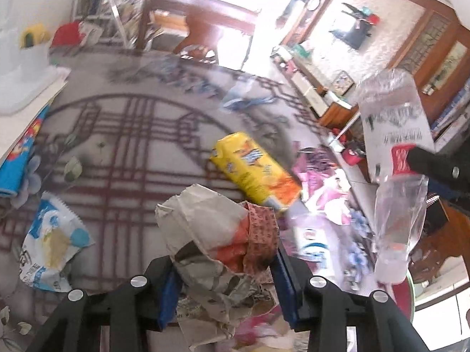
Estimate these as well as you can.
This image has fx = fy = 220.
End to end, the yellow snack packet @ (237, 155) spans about 13.1 cm.
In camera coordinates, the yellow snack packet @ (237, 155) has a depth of 29.9 cm.
